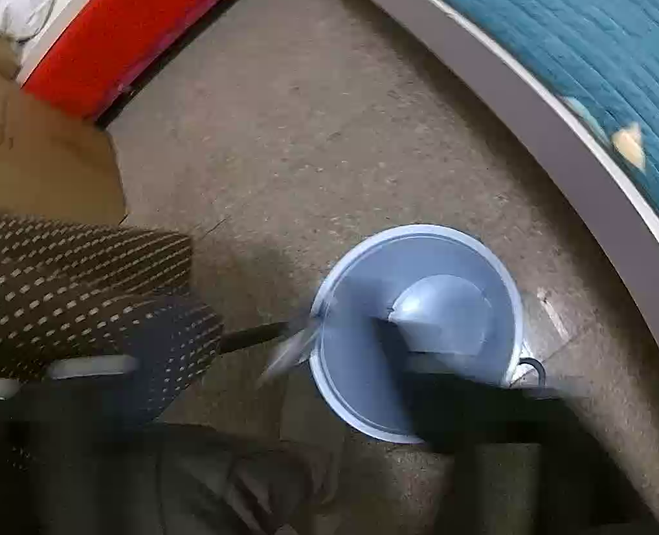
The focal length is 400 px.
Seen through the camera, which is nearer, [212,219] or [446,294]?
[446,294]

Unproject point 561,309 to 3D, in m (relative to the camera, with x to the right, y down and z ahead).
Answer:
(0.398, 0.089, 0.600)

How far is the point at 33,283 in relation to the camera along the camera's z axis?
0.686 feet

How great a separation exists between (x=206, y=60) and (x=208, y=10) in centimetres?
22.7

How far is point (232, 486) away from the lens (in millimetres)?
281

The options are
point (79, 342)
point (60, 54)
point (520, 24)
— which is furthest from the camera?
point (60, 54)

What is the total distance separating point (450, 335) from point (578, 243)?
0.273 m

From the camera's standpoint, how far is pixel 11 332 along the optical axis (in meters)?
0.191

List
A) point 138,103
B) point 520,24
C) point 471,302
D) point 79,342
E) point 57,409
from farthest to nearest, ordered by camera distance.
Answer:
point 138,103
point 471,302
point 520,24
point 79,342
point 57,409

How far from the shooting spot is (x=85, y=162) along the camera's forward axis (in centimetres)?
94.8

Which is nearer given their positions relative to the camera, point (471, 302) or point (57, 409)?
point (57, 409)

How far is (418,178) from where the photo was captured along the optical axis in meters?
0.729

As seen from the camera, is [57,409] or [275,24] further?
[275,24]

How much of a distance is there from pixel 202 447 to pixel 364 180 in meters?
0.598

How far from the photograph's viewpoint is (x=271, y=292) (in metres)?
0.814

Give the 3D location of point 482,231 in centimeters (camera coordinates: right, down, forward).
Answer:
(27.3, -5.3, 67.2)

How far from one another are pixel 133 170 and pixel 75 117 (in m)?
0.275

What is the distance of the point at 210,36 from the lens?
3.326 ft

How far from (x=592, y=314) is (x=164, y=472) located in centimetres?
65.4

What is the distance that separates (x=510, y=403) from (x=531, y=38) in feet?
1.017

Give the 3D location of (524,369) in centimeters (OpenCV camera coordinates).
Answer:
(33.4, 18.6, 61.3)

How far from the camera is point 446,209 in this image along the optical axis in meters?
0.702

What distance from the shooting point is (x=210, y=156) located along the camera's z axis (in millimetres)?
935
